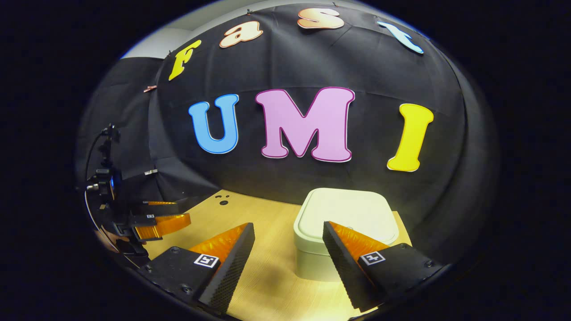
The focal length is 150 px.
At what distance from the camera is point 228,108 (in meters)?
0.52

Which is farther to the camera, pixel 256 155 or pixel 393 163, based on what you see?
pixel 256 155

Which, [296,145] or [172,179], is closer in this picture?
[296,145]

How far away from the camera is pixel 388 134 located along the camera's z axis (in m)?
0.40

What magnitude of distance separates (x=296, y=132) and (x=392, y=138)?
35.8cm

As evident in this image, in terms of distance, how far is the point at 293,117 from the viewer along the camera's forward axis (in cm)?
47.9

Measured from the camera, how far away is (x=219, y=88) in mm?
492

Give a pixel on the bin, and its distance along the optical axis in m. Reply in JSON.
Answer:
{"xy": [340, 211], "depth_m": 0.268}

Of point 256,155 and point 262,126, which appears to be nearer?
point 262,126

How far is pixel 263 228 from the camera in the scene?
1.898ft

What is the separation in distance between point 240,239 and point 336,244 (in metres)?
0.08

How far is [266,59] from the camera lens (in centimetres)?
39.0

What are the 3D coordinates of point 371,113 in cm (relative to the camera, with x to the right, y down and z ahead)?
(28.8, -19.5, 38.6)

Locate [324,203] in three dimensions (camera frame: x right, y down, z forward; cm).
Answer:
(8.7, 9.8, 30.6)

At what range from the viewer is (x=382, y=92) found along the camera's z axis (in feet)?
1.09

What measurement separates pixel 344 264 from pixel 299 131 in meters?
0.48

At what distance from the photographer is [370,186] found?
52.1 cm

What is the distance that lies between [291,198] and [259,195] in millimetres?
200
